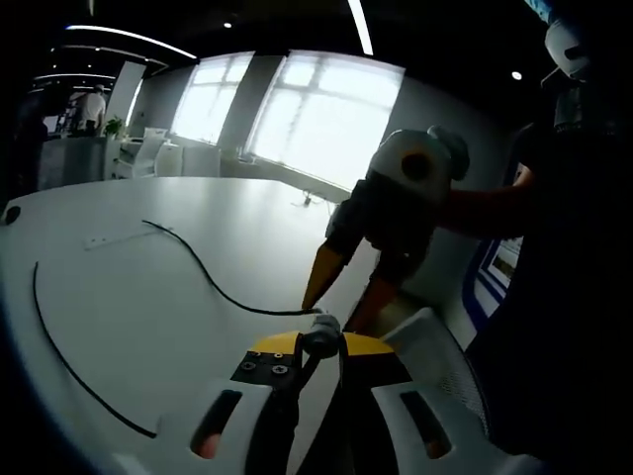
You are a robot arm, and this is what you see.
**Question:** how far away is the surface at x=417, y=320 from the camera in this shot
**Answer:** 30.1 centimeters

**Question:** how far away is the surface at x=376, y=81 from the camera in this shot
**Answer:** 205.8 centimeters

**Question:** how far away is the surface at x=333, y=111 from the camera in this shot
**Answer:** 235.6 centimeters

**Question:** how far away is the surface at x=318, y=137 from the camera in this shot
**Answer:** 250.1 centimeters

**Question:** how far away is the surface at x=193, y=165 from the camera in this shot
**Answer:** 151.9 centimeters

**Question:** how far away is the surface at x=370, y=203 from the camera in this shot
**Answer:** 17.8 centimeters

